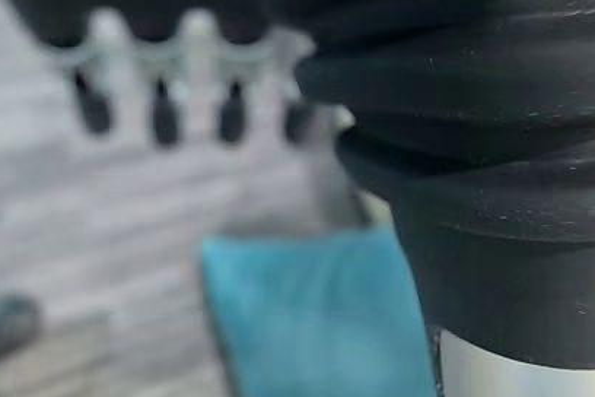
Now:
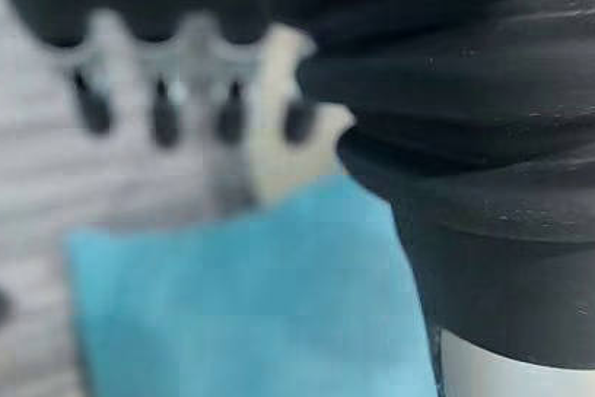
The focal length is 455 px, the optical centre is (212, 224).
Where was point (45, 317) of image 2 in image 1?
[187, 318]
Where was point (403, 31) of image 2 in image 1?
on the gripper
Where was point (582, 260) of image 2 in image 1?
on the gripper
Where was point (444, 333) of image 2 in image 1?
on the gripper
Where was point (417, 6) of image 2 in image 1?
on the gripper
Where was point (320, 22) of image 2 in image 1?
on the gripper
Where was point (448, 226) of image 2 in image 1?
on the gripper
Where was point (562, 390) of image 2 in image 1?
on the gripper
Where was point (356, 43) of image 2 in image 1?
on the gripper
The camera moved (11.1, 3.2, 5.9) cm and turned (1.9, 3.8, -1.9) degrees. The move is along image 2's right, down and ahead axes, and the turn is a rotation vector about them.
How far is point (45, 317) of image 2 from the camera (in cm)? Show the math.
Same point in image 1: (187, 318)
Lens distortion: small
Without the rotation = (187, 318) rotated by (-1.9, -3.8, 1.9) degrees = (153, 333)
Disparity in x = 153 - 45 = 108 px
Pixels from centre = 153 - 212 = -59 px
Depth = (focal length × move right - pixels from centre × move ahead) / disparity = (455 × 11.1 - (-59) × 5.9) / 108 = (5050.5 - (-348.1)) / 108 = 5398.6 / 108 = 50.0 cm
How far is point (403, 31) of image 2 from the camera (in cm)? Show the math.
Same point in image 1: it moves with the camera, so can't triangulate
Estimated depth ≈ 6.7 cm
